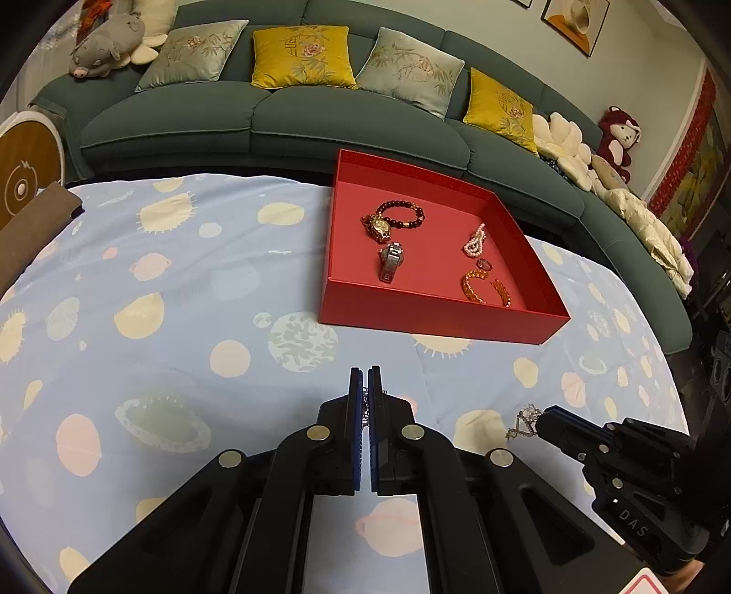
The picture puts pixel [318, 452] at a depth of seven centimetres.
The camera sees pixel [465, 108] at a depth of one hundred five centimetres.
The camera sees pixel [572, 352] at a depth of twenty-eight centimetres.
